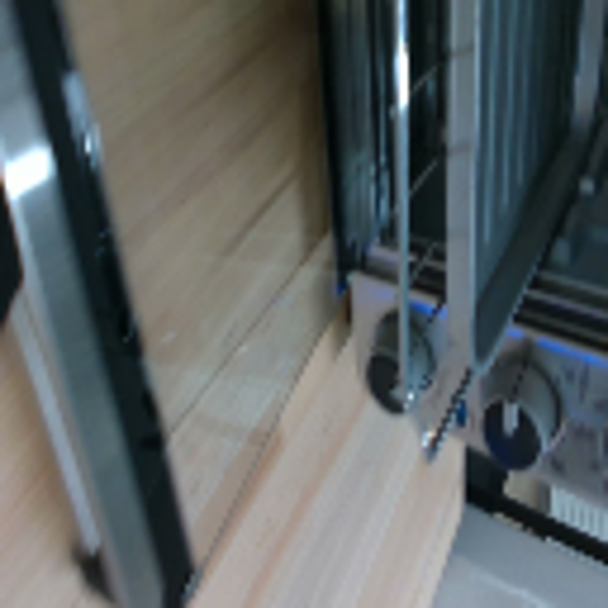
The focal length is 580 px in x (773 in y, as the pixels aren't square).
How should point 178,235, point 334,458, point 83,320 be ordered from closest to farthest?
point 83,320 < point 178,235 < point 334,458

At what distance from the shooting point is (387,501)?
1.621 feet

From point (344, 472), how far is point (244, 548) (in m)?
0.115

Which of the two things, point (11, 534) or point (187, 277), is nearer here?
point (11, 534)

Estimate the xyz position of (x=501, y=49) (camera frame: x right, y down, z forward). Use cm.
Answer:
(7.8, -7.5, 23.4)

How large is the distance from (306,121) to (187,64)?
8.6cm

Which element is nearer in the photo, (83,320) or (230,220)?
(83,320)

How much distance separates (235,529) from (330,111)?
166 mm

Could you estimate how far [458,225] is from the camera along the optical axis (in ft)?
0.718

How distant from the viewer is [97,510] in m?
0.169

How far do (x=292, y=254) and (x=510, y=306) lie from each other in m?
0.108

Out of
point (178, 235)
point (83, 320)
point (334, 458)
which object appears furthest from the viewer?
point (334, 458)

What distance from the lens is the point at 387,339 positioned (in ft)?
1.049

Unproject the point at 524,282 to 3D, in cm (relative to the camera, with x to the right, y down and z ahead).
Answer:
(10.1, -0.7, 27.1)

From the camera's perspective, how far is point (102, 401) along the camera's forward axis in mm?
164

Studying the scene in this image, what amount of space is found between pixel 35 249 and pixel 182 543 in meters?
0.099

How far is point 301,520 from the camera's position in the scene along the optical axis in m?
0.367

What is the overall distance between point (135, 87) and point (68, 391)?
0.087 m

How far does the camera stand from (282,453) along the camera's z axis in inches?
13.21

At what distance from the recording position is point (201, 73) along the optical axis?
0.750 feet

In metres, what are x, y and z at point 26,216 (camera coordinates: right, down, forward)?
(-0.065, -0.015, 0.137)

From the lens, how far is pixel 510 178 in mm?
273
